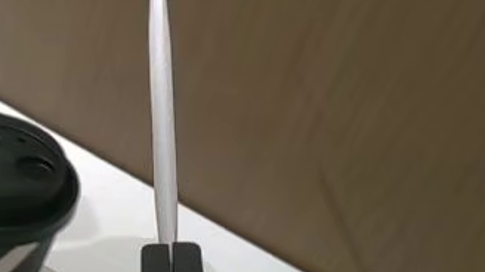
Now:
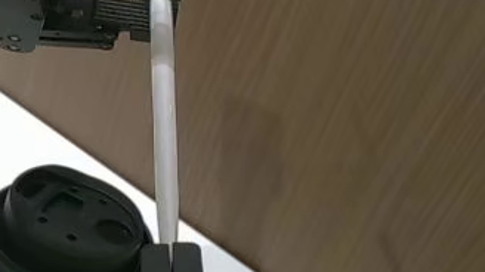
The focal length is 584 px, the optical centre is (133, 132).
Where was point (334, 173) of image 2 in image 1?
[252, 95]
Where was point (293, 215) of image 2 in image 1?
[215, 141]
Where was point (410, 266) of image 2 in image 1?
[329, 179]
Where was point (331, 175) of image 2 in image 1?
[250, 97]
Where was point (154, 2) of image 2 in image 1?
moved
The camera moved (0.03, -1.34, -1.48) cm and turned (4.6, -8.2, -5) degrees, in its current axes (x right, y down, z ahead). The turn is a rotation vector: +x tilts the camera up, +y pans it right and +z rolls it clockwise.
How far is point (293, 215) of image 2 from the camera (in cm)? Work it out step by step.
Same point in image 1: (215, 141)
Lens distortion: small
Without the rotation = (215, 141) rotated by (-4.6, 8.2, 5) degrees = (300, 200)
Disparity in y = 200 − 215 = -15 px
Pixels from centre = 200 − 132 = 68 px
Depth = (focal length × move down − pixels from centre × move ahead) ÷ disparity = (584 × (-1.34) − 68 × (-1.48)) ÷ (-15) = (-782.56 − (-100.64)) ÷ (-15) = -681.92 ÷ (-15) = 45.5 cm
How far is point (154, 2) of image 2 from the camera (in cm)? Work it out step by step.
Same point in image 1: it moved, so can't triangulate
Depth ≈ 23.3 cm
